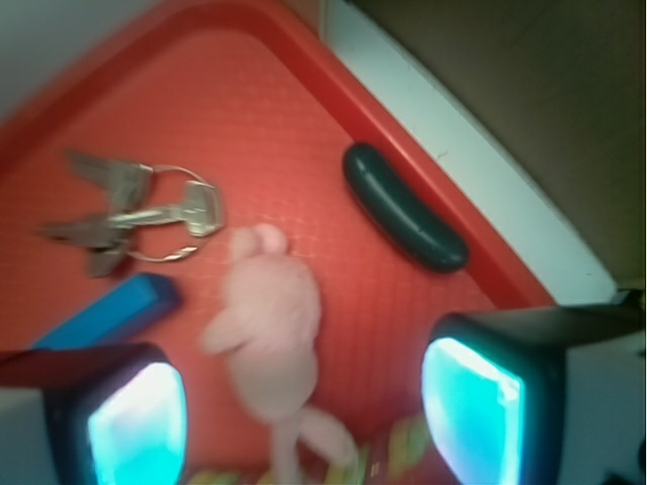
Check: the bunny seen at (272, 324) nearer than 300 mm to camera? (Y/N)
Y
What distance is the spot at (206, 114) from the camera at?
About 176 mm from the camera.
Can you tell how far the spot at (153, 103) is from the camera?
178 mm, roughly.
